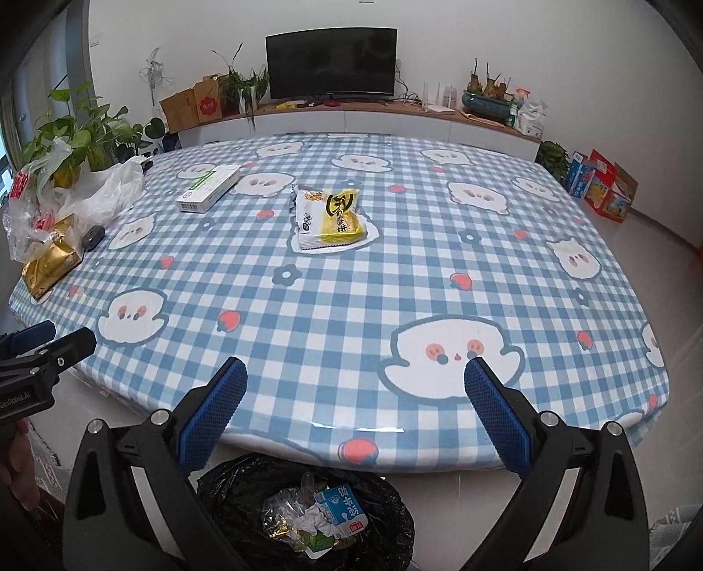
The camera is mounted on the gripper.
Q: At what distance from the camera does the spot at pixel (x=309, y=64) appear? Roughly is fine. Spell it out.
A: One hundred twelve centimetres
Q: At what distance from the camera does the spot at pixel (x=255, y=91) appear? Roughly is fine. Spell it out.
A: One hundred eighteen centimetres
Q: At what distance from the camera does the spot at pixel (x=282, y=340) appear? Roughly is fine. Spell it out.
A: Twenty-two centimetres
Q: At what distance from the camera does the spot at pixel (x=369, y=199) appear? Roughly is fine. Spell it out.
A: Thirty-six centimetres
